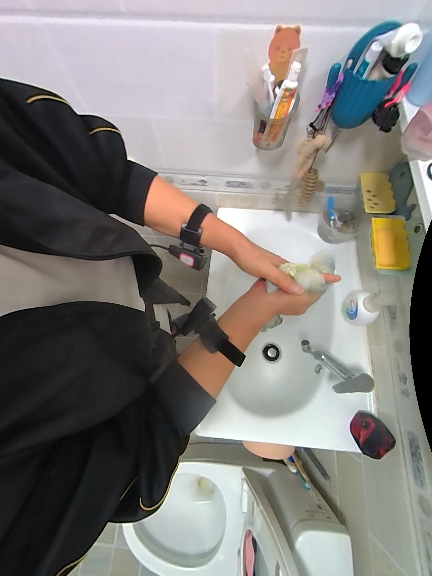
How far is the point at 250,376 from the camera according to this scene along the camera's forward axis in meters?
0.743

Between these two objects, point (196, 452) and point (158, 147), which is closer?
point (158, 147)

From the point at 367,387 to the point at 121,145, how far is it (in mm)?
670

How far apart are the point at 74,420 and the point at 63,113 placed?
0.328 meters

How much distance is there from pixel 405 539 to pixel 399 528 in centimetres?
2.0

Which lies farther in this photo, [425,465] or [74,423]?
[425,465]

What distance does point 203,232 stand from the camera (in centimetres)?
35.2

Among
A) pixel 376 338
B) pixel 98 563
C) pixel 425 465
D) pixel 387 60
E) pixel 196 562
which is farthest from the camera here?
pixel 98 563

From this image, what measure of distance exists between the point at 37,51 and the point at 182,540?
1563 millimetres

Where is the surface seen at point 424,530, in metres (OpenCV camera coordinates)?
(0.409, 0.477, 0.423)

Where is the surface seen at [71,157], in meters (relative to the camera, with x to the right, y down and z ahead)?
(-0.169, -0.152, 0.251)

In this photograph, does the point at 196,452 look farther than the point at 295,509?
Yes

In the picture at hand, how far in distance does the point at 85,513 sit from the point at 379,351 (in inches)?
26.66

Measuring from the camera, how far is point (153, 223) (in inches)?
14.42

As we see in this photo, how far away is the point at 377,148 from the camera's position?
1.682 feet

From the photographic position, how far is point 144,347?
1.000 ft

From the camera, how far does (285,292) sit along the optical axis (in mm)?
330

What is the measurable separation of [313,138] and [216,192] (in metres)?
0.317

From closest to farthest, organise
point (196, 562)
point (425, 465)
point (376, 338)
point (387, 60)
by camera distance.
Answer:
point (387, 60) → point (425, 465) → point (376, 338) → point (196, 562)

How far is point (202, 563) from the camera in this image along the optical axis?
81.1 cm

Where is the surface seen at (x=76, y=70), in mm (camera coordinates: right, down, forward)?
(-283, -441, 435)

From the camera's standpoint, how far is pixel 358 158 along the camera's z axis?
0.549 meters

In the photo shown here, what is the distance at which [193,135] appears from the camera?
54.1cm
